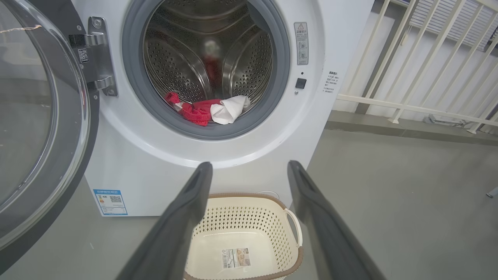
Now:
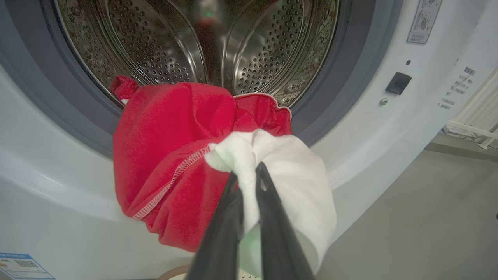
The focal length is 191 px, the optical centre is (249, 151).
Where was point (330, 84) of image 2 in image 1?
[269, 87]
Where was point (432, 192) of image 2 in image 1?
[408, 170]
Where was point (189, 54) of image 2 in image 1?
[199, 76]
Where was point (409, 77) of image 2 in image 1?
[305, 79]
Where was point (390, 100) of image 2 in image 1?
[299, 91]
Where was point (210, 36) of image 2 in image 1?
[212, 63]
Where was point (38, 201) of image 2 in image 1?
[135, 151]
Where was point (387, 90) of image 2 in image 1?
[296, 87]
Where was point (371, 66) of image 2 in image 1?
[283, 77]
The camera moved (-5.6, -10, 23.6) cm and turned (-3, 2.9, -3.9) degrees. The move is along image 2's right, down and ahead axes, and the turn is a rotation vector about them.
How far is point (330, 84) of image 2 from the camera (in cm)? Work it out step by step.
Match in image 1: (269, 87)
Lens distortion: small
Corrected for the turn = (269, 87) rotated by (3, -2.9, 3.9) degrees = (264, 77)
Shift in x = 264 - 330 = -66 px
Pixels from centre = 264 - 249 = 15 px
Depth = (focal length × move right - pixels from centre × move ahead) / shift = (191 × (-5.6) - 15 × 23.6) / (-66) = (-1069.6 - 354) / (-66) = -1423.6 / (-66) = 21.6 cm
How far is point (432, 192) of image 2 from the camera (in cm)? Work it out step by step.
Match in image 1: (408, 170)
Lens distortion: too large to triangulate
Depth ≈ 99.1 cm
